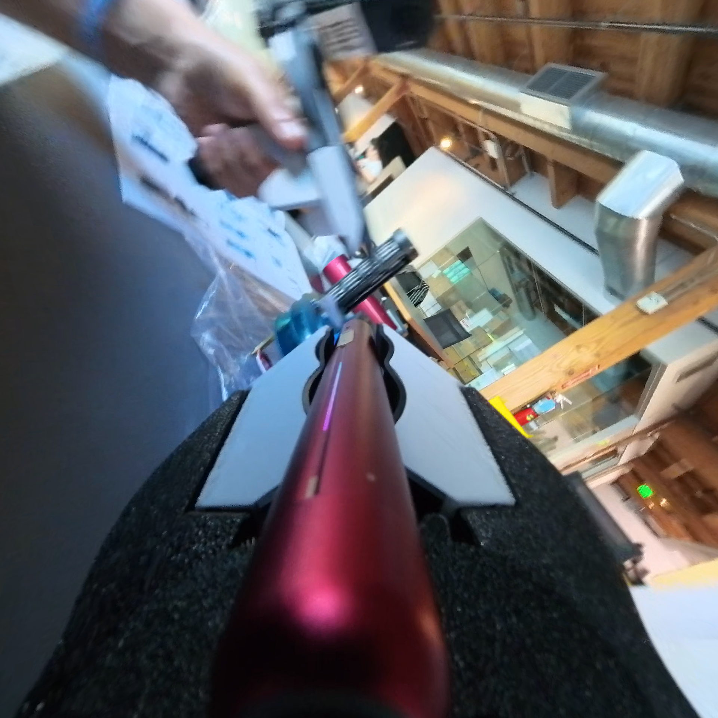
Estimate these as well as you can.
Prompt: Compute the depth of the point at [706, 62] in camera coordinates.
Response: Somewhere near 2.21 m.

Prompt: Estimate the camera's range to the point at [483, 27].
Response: About 3.58 m.

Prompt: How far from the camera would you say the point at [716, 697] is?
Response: It's 0.27 m away.

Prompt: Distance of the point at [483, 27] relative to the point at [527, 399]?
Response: Around 4.43 m, point to point.

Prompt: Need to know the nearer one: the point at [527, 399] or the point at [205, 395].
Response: The point at [205, 395] sits closer.

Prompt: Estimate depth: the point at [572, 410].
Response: Maybe 3.96 m.

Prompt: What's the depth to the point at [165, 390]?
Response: 0.18 m.

